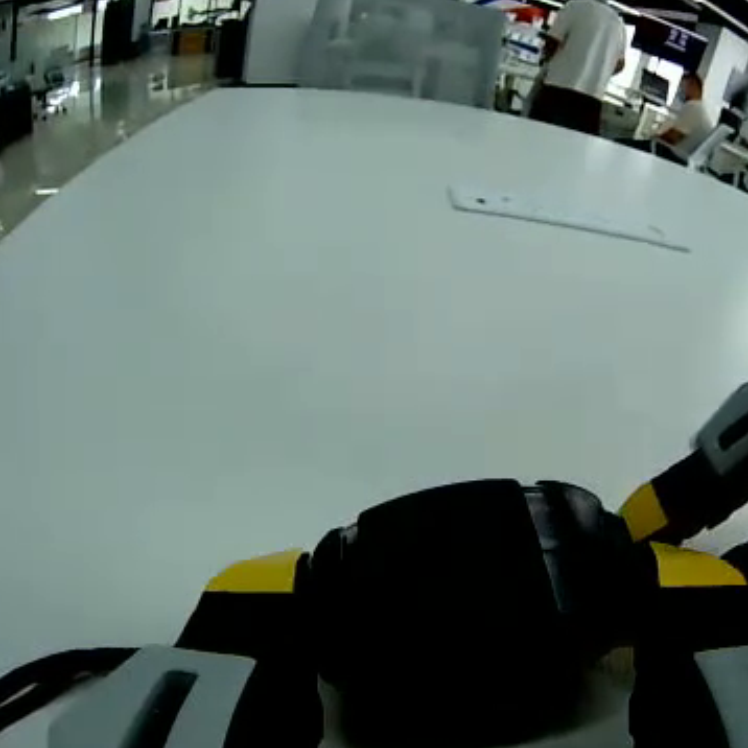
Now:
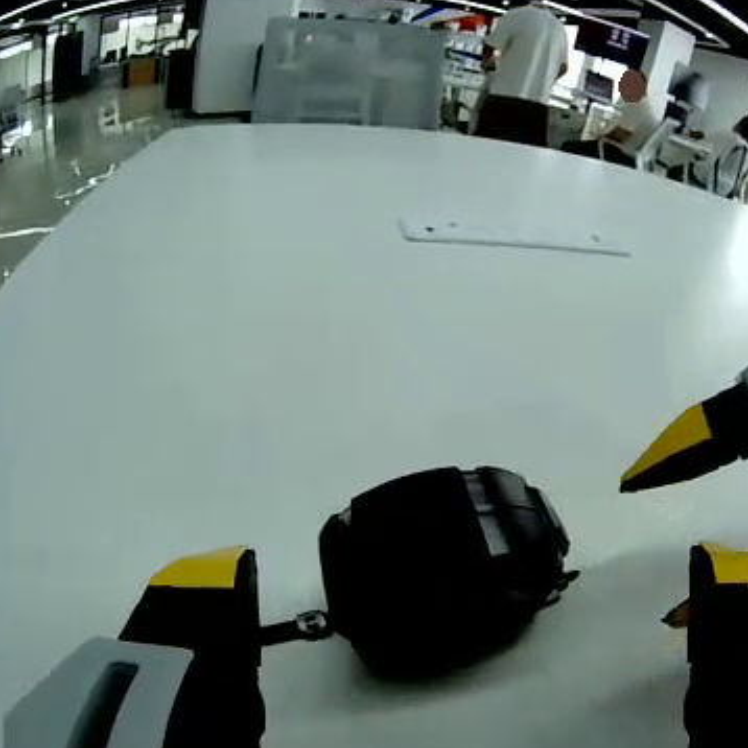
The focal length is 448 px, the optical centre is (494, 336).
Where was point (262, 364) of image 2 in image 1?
[274, 328]
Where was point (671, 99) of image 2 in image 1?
[726, 106]
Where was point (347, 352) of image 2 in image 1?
[372, 322]
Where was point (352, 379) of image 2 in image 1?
[374, 353]
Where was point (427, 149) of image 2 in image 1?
[477, 126]
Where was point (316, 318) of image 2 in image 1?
[342, 283]
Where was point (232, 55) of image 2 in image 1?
[285, 28]
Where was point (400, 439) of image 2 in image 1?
[421, 427]
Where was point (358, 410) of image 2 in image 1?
[377, 389]
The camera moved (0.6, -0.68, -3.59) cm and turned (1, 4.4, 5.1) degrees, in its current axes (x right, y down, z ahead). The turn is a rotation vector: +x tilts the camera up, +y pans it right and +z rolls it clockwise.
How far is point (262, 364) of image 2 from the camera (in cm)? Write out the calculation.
In image 1: (274, 328)
Lens distortion: too large to triangulate
Depth by eye ≈ 25.8 cm
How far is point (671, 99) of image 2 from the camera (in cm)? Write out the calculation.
In image 1: (726, 106)
Lens distortion: too large to triangulate
Depth by eye ≈ 374.1 cm
